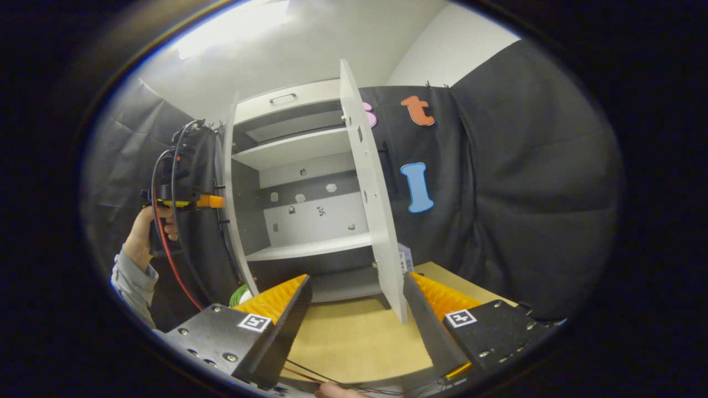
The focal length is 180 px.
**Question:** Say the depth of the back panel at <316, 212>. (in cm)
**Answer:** Maybe 82.4 cm.

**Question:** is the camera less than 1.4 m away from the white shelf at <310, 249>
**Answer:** yes

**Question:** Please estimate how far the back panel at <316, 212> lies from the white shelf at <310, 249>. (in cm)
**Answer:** I get 26.6 cm.

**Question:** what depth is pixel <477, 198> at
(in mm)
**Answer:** It's roughly 865 mm from the lens.

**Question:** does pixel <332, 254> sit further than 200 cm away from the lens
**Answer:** no

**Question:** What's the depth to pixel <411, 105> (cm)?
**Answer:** About 88.2 cm.

